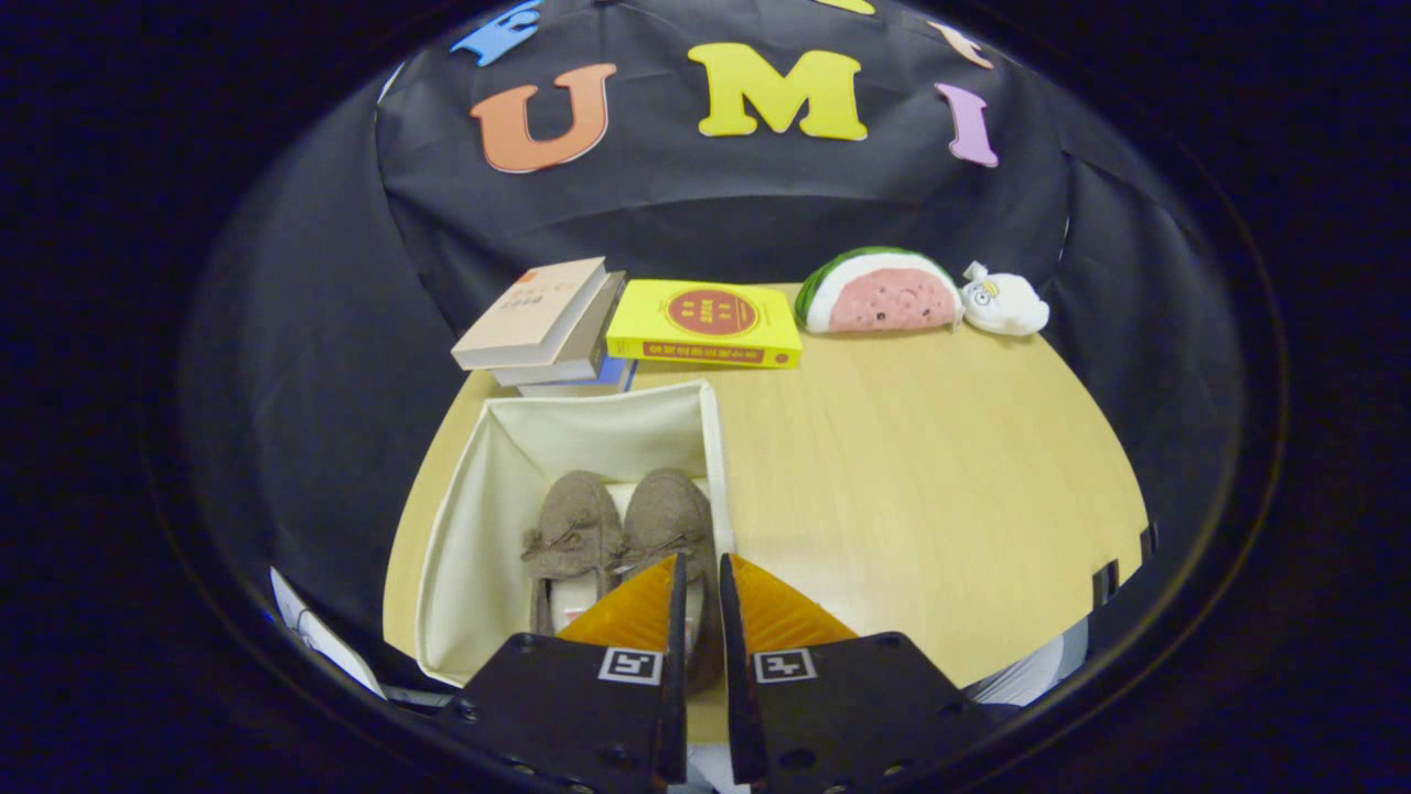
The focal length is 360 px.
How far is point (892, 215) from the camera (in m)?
0.638
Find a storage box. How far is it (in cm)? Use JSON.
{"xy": [629, 433], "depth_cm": 27.8}
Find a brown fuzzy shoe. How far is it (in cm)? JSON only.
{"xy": [580, 525], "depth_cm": 25.2}
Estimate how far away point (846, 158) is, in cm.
54.0
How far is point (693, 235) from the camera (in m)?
0.694
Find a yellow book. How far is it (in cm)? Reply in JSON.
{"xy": [684, 321], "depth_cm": 48.8}
